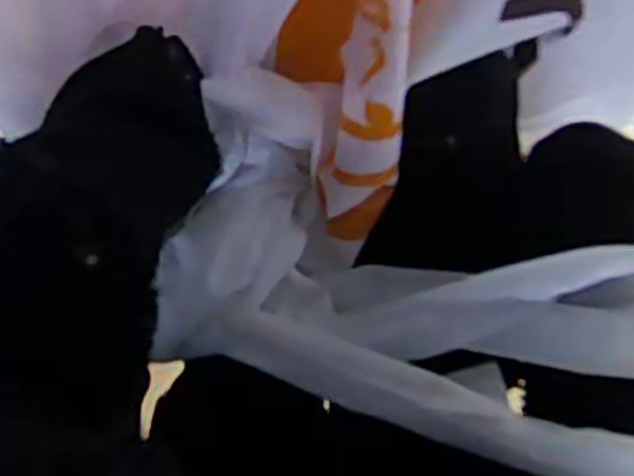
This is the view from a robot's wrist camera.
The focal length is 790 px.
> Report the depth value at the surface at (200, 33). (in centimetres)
Its depth is about 10.3 cm.
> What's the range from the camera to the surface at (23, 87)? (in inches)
Looks like 4.3 in.
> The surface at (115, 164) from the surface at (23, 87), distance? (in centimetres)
Around 3.6 cm, point to point.
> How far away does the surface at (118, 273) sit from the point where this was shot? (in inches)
It's roughly 3.0 in from the lens.
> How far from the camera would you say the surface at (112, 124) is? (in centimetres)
Looks like 8.8 cm.
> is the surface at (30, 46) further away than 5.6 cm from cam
yes
